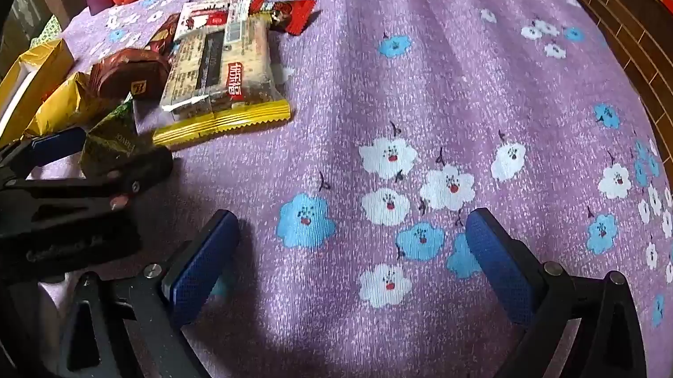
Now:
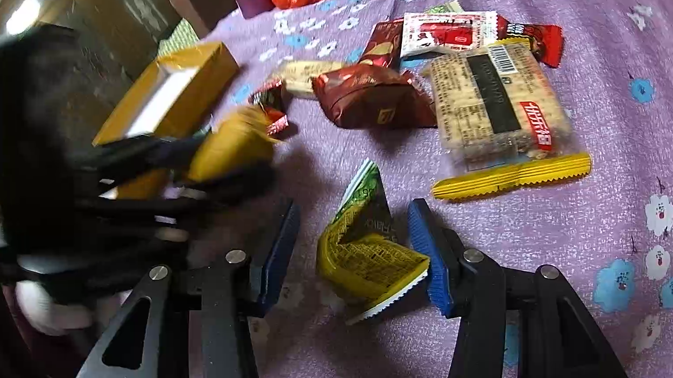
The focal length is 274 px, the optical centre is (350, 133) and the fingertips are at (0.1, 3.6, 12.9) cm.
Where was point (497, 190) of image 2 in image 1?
[198, 136]
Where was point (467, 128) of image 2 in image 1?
[179, 88]
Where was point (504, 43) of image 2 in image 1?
[247, 18]
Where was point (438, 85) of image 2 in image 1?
[176, 58]
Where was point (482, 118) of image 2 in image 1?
[194, 79]
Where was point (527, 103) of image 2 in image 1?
[234, 63]
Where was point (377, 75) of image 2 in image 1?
[131, 55]
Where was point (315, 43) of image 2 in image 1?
[127, 35]
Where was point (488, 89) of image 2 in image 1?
[208, 56]
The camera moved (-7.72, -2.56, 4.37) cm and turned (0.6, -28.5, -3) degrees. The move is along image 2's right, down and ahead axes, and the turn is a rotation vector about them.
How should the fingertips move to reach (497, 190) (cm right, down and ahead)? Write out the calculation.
Same point in image 1: (198, 136)
Lens distortion: too large to triangulate
Estimated depth ≈ 11.3 cm
Right of the camera ≈ 6.9 cm
Down from the camera ≈ 2.7 cm
Offset = (right, down, depth) - fingertips = (6.9, 2.7, 11.3) - (0.1, 3.6, 12.9) = (6.8, -0.9, -1.6) cm
Would closing now pinch that exact spot? no
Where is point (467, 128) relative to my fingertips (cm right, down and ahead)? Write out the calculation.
Same point in image 1: (179, 88)
Lens distortion: too large to triangulate
Estimated depth ≈ 12.2 cm
Right of the camera ≈ 5.6 cm
Down from the camera ≈ -0.2 cm
Offset = (right, down, depth) - fingertips = (5.6, -0.2, 12.2) - (0.1, 3.6, 12.9) = (5.5, -3.8, -0.7) cm
Would closing now pinch that exact spot? no
